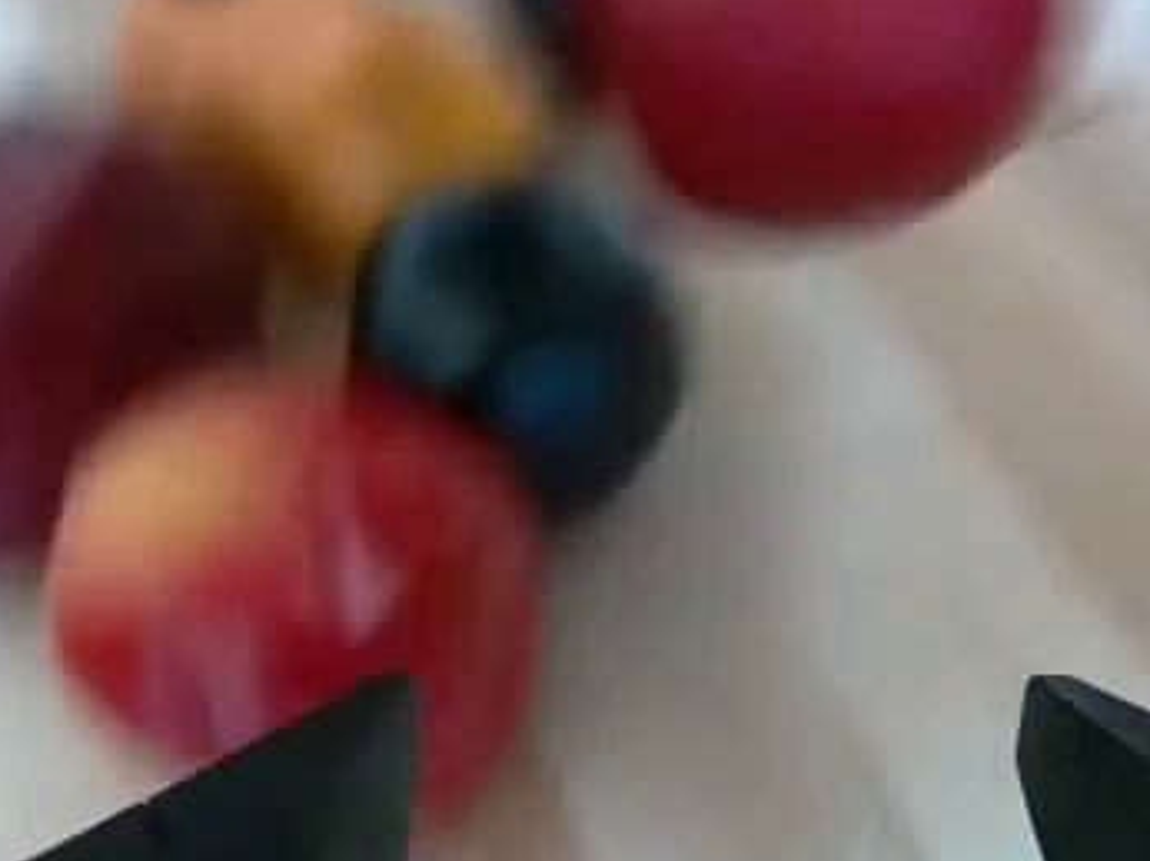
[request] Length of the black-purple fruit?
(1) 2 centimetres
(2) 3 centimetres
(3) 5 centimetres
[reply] (3)
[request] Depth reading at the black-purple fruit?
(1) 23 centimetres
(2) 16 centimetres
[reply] (2)
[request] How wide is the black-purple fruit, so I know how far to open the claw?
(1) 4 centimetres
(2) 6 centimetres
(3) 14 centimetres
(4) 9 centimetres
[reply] (1)
